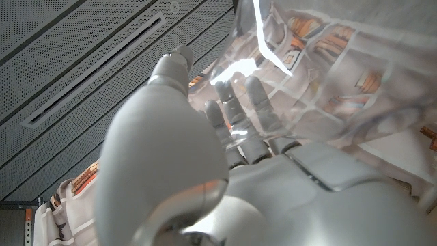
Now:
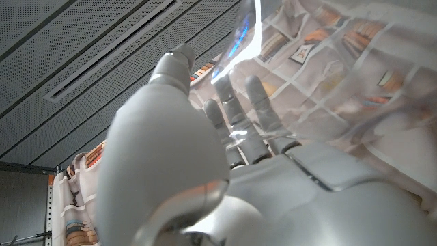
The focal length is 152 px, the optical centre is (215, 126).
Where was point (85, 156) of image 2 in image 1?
[71, 183]
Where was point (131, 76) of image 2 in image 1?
[117, 94]
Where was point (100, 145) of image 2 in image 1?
[89, 169]
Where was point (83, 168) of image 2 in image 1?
[70, 196]
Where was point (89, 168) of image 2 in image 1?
[76, 195]
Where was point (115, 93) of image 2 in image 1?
[101, 113]
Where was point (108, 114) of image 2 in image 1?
[94, 135]
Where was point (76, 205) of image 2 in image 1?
[63, 239]
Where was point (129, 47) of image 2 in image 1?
[114, 65]
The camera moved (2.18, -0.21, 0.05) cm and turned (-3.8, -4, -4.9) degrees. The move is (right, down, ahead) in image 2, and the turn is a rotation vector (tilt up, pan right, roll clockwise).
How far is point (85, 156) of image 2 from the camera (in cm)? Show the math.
Same point in image 1: (71, 183)
Lens distortion: small, but non-square pixels can throw off triangulation
Depth by eye ≈ 75.4 cm
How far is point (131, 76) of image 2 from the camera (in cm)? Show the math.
Same point in image 1: (117, 94)
Lens distortion: small
Without the rotation = (117, 94) rotated by (3.8, 4, 4.9) degrees = (133, 77)
Parallax in x = 133 − 131 = 2 px, too small to triangulate
Depth by eye ≈ 133.1 cm
